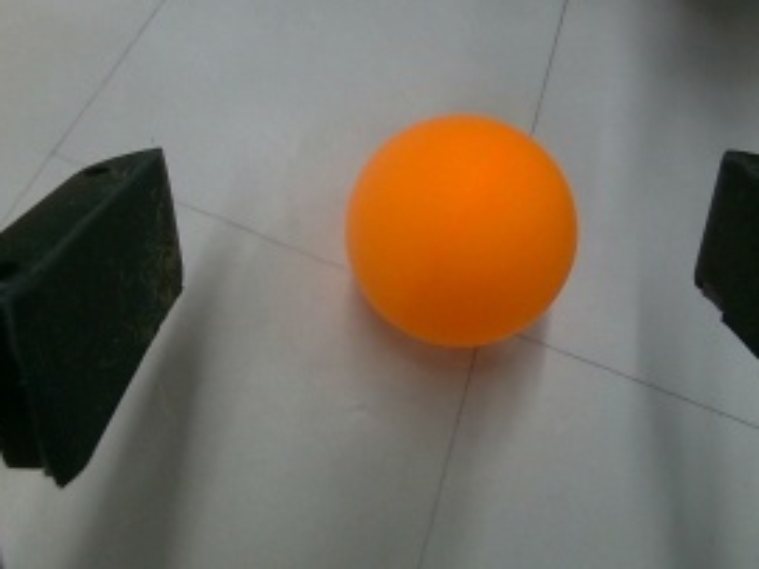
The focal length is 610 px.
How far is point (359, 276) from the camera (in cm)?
10.4
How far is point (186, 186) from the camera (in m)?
0.123
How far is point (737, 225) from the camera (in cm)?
9.0
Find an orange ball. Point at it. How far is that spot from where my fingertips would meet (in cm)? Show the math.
Where the fingertips would meet: pixel (426, 206), depth ≈ 10.8 cm
Orange ball: pixel (460, 211), depth ≈ 9.1 cm
Ahead = object depth - fingertip depth = 9.1 - 10.8 = -1.7 cm
Right of the fingertips ≈ 0.4 cm
Down from the fingertips ≈ 0.1 cm
Total distance = √(ahead² + right² + down²) = √((-1.7)² + 0.4² + 0.1²) = 1.7 cm
